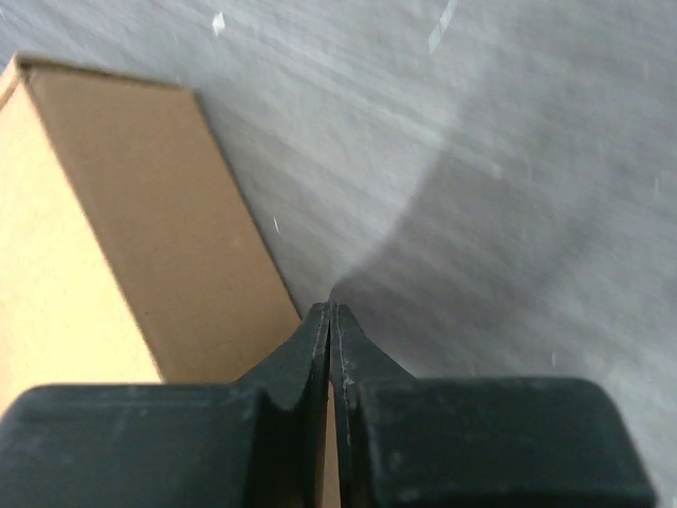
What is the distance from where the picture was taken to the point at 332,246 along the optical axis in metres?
0.147

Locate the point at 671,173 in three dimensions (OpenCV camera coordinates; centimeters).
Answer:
(8.4, -2.1, 10.2)

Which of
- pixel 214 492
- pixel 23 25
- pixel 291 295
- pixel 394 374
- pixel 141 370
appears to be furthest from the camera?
pixel 23 25

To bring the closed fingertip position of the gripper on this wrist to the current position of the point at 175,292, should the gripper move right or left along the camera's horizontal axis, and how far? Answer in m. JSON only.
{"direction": "left", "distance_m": 0.042}

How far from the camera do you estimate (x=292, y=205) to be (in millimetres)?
150

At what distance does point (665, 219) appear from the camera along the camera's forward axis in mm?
105

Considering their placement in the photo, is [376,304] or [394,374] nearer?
[394,374]

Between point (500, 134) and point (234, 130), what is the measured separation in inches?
3.64

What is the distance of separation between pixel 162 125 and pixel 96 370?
7.9 cm

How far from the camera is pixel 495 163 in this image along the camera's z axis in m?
0.119

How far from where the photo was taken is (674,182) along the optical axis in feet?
0.336

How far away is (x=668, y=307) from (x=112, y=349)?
148mm

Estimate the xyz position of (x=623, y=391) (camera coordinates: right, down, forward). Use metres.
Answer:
(0.083, 0.038, 0.117)

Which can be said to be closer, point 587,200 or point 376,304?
point 587,200

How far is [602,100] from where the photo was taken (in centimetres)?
10.5

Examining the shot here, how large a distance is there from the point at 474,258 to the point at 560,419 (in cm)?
9.9

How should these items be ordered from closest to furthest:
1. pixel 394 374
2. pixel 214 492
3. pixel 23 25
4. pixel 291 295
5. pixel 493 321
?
1. pixel 214 492
2. pixel 394 374
3. pixel 493 321
4. pixel 291 295
5. pixel 23 25

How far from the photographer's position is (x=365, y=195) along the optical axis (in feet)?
0.451

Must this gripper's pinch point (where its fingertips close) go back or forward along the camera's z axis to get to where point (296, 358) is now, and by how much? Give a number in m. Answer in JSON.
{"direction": "back", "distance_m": 0.056}

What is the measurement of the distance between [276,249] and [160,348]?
0.062 m

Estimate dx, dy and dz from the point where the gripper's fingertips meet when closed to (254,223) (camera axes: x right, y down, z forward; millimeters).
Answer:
(-27, -31, 8)

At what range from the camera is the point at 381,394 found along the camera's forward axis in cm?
3.3

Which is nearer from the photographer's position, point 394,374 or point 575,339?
point 394,374

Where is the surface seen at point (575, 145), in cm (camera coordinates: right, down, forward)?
(6.5, -3.0, 10.9)

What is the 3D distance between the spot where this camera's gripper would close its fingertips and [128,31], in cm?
13.5

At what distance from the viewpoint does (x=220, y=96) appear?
0.501ft

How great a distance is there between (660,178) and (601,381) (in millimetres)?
58
